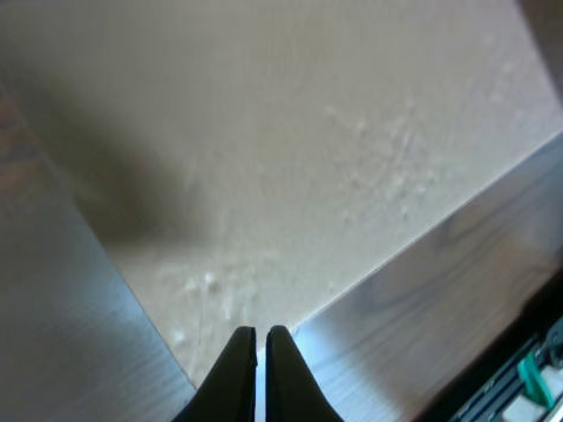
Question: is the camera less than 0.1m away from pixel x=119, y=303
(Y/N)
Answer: N

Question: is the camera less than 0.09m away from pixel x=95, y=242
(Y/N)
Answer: N

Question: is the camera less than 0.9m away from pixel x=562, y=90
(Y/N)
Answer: Y

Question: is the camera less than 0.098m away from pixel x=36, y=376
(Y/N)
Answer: N

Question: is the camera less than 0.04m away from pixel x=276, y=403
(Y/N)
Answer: N

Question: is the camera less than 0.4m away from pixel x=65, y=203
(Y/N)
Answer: Y

